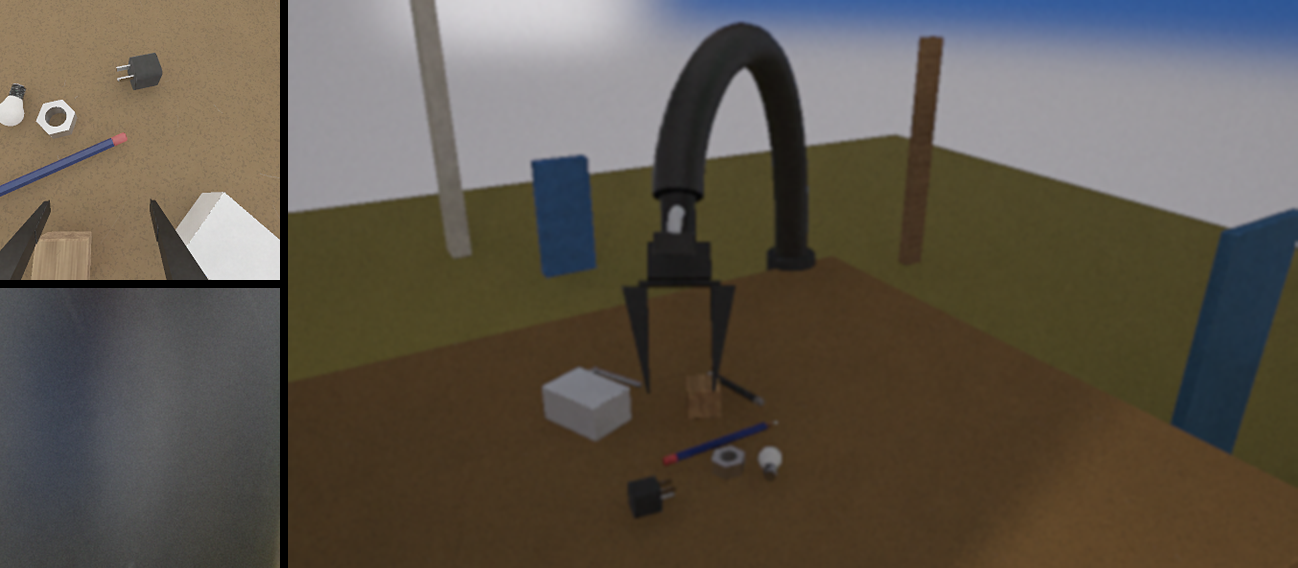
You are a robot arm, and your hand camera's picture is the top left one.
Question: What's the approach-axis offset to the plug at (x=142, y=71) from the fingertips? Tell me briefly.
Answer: About 8.8cm along the axis.

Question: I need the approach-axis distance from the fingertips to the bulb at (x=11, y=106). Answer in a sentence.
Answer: That'd be 7.0cm.

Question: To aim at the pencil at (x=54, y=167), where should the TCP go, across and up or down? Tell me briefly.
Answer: 4.6cm left and 0.3cm up, roughly.

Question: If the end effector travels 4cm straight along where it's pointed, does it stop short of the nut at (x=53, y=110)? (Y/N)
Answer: Y.

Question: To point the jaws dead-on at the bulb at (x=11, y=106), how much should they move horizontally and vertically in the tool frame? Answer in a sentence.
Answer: I'd say 8.5cm left and 5.7cm up.

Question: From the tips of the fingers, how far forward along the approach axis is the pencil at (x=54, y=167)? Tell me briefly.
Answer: 5.2cm ahead.

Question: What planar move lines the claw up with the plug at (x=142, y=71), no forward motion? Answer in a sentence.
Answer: I'd say 3.8cm right and 8.7cm up.

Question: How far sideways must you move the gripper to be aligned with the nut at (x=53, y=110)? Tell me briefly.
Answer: 5.1cm left or so.

